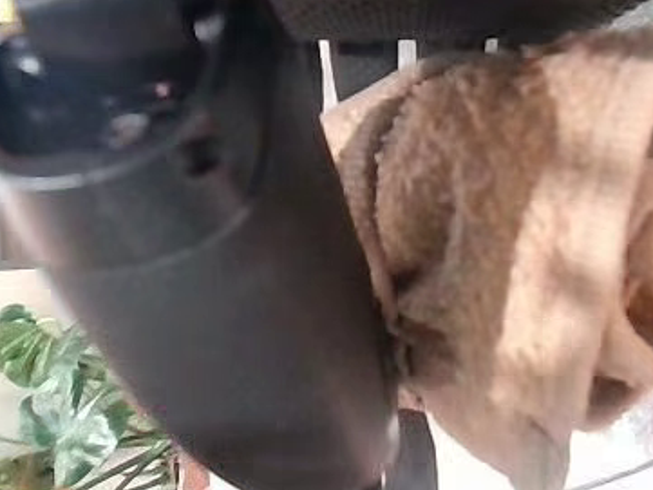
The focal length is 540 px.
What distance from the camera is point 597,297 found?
0.066 metres

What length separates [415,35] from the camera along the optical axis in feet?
0.212

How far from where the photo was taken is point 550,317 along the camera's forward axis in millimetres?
70

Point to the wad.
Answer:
(597,208)

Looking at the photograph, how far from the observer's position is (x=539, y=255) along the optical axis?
0.067 meters

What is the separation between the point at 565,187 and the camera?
0.063 meters

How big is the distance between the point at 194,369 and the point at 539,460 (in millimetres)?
50

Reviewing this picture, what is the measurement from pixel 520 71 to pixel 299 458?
0.207 ft

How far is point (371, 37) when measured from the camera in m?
0.066

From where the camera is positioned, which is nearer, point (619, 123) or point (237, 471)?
point (619, 123)

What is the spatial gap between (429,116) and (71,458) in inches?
49.71

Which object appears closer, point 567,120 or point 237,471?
point 567,120

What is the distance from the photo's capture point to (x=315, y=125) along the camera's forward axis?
6.1cm

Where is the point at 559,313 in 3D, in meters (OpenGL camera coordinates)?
(0.030, -0.009, -0.069)

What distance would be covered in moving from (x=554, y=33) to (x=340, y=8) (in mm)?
27

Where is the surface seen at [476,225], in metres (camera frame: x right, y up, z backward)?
(0.019, 0.003, -0.070)

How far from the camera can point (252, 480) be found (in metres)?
0.089
